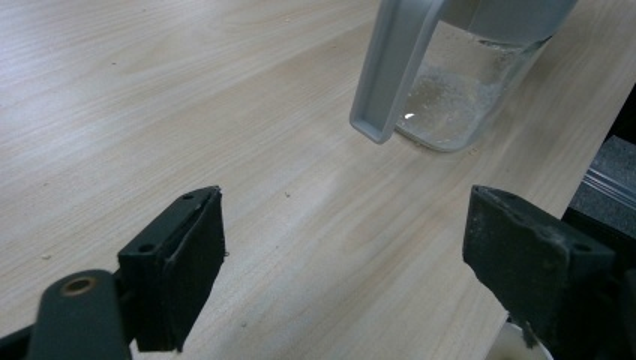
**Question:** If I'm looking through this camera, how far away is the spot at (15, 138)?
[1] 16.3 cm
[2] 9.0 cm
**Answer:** 1

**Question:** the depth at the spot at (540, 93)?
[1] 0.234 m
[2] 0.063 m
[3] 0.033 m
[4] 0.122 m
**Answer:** 1

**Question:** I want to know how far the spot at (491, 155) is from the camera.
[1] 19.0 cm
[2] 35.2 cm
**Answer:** 1

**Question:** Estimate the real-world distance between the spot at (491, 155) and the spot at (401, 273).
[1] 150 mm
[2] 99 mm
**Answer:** 2

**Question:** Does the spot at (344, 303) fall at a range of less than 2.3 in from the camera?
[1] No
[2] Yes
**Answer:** 1

